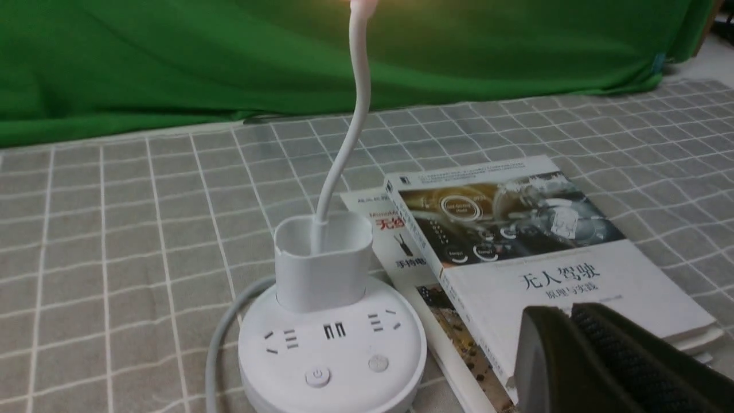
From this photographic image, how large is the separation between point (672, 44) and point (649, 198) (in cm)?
37.8

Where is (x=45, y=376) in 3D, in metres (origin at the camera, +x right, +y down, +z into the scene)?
(-0.220, 0.111, 0.353)

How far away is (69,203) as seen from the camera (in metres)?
0.493

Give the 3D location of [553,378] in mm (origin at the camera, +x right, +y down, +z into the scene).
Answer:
(32, 29, 90)

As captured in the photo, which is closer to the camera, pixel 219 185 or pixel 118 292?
pixel 118 292

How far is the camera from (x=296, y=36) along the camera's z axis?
0.618 meters

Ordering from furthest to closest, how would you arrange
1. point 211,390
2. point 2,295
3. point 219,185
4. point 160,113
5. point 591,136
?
1. point 591,136
2. point 160,113
3. point 219,185
4. point 2,295
5. point 211,390

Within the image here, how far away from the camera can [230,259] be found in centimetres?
45.3

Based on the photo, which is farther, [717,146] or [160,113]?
[717,146]

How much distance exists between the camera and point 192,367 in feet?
1.199

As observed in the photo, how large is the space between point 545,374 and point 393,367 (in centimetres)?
26.5

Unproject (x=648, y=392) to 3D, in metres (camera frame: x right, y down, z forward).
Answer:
(0.047, 0.030, 0.087)

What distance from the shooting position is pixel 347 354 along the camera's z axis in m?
0.353

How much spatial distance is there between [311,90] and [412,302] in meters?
0.341

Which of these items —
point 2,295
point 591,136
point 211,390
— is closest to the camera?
point 211,390

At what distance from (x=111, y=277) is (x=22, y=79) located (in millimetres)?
288

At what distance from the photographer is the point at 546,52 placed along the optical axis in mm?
731

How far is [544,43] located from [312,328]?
21.82 inches

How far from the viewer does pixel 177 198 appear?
0.514 m

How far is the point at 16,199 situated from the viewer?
49.0cm

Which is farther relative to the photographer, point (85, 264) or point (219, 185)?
point (219, 185)

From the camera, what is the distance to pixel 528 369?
10.8cm

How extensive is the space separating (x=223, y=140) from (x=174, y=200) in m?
0.119
